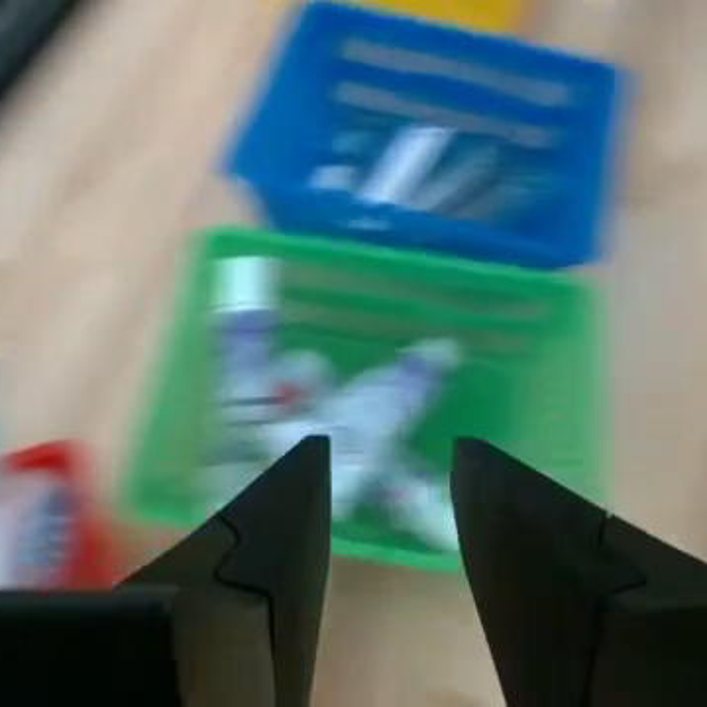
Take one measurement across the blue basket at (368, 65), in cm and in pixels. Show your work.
True size ≈ 15.1 cm
Opposite edges: (255, 105), (611, 179)
Size in the image = √((611 - 255)² + (179 - 105)²) = 364 px
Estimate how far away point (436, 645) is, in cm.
23.7
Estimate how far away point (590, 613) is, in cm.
6.0
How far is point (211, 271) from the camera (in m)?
0.240
